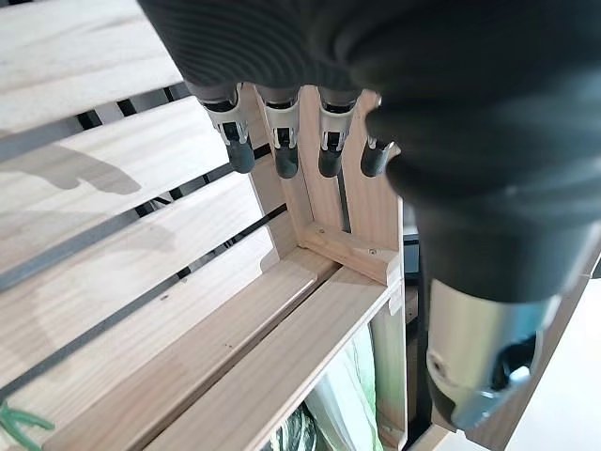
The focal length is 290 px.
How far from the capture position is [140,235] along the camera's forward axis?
234 mm

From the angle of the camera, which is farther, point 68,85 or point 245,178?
point 245,178

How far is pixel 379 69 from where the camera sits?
0.166 feet

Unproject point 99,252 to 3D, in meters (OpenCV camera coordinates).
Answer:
(-0.153, 0.007, 0.219)

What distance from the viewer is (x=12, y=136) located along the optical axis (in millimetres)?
169

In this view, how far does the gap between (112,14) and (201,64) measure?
0.167 m

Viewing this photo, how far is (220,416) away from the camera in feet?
0.722

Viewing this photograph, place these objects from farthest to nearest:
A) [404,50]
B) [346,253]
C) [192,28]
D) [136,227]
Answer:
[346,253] → [136,227] → [192,28] → [404,50]

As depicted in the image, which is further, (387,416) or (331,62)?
(387,416)

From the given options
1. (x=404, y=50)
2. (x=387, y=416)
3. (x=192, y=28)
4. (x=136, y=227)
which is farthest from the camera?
(x=387, y=416)

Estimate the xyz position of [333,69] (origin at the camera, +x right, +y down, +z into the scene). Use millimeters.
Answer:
(6, -41, 70)

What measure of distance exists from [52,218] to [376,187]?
246 millimetres

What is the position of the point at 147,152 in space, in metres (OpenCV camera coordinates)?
(-0.118, -0.067, 0.219)

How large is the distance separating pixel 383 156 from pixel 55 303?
24.5 cm

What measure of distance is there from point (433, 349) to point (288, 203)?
0.268m

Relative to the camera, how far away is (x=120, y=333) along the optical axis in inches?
9.76

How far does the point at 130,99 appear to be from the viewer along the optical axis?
0.660ft

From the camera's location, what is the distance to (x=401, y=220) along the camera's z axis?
27.7 cm

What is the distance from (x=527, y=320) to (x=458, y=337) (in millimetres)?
14

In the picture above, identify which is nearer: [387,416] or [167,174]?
[167,174]

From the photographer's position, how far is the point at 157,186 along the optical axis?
23.1cm

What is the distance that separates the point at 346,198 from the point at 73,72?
227 mm

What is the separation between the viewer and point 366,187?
0.278m
